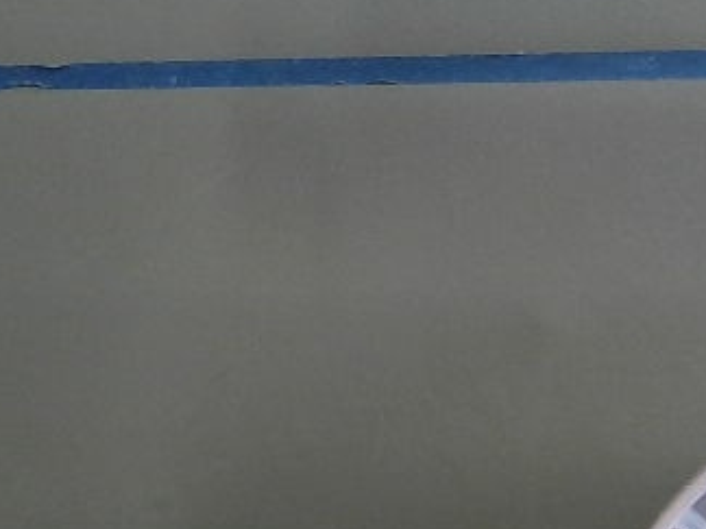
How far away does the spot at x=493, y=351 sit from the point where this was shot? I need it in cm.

Roughly 34.8 cm.

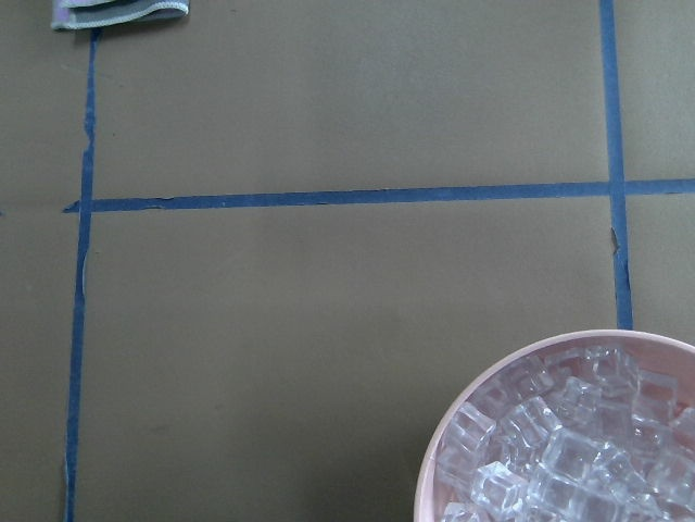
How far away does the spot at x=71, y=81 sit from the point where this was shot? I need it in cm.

Roughly 41.8 cm.

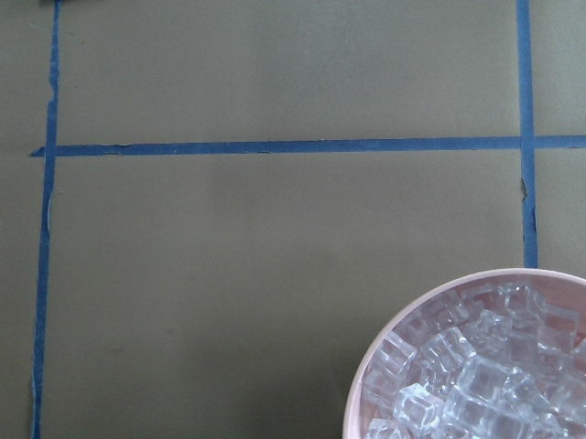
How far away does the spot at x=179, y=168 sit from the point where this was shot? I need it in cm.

Roughly 36.5 cm.

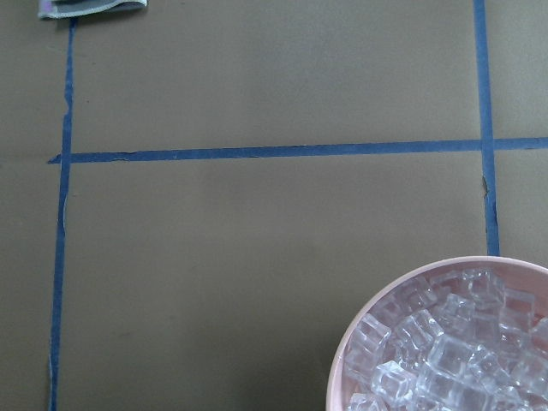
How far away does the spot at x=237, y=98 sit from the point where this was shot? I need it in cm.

Roughly 38.8 cm.

